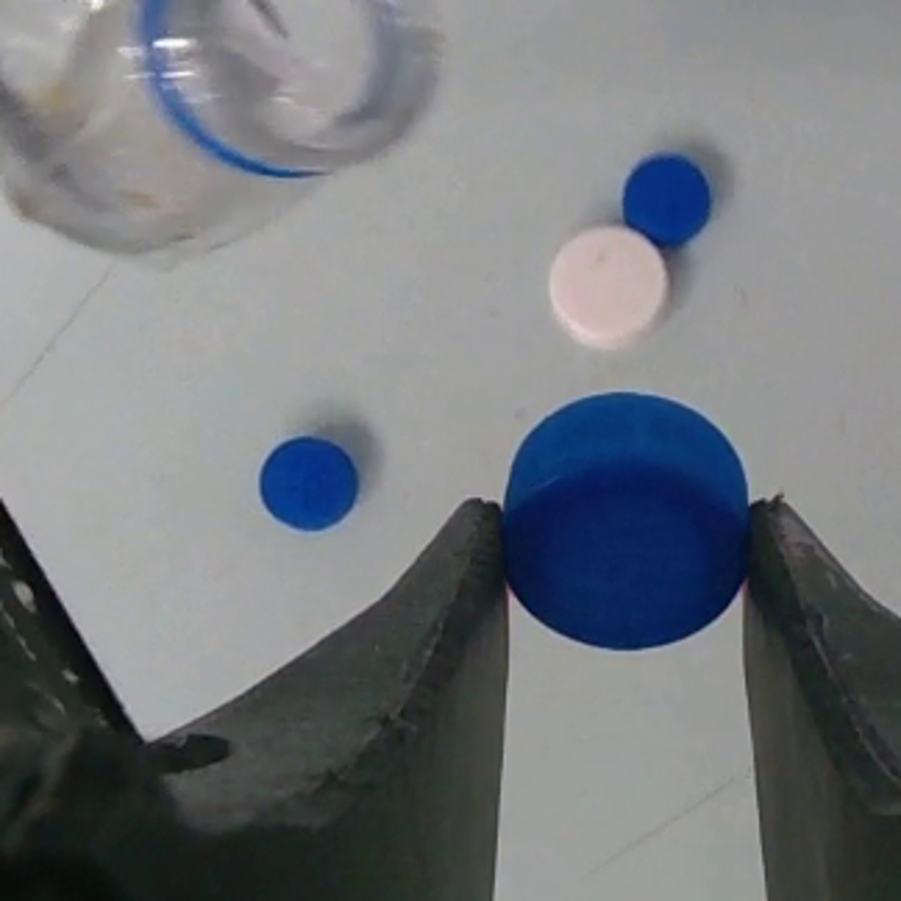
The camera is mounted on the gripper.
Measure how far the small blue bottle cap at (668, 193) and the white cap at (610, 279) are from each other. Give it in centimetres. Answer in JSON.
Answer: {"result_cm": 3.6}
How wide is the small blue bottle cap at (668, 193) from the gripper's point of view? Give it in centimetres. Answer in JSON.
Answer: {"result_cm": 3.0}
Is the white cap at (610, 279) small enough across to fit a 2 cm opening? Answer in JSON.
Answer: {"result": false}
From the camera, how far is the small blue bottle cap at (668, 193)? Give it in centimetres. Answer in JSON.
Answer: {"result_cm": 40.4}
